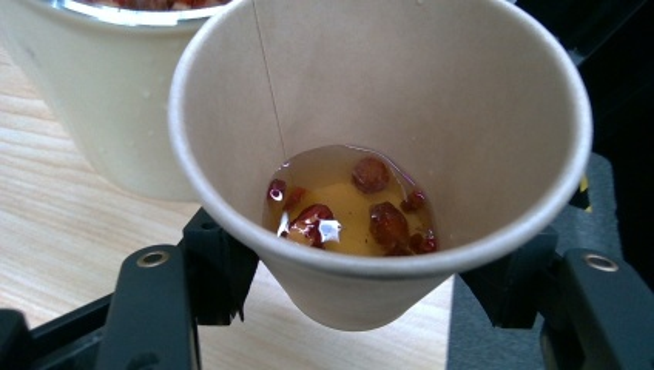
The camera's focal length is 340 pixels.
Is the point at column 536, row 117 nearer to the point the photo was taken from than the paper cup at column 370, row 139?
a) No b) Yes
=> b)
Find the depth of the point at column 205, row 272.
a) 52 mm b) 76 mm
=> b)
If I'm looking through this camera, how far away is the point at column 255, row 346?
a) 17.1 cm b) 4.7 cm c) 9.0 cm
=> a)
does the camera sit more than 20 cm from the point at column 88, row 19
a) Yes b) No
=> b)
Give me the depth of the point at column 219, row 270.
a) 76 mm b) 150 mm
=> a)
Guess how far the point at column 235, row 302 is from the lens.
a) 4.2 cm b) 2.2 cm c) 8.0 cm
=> c)
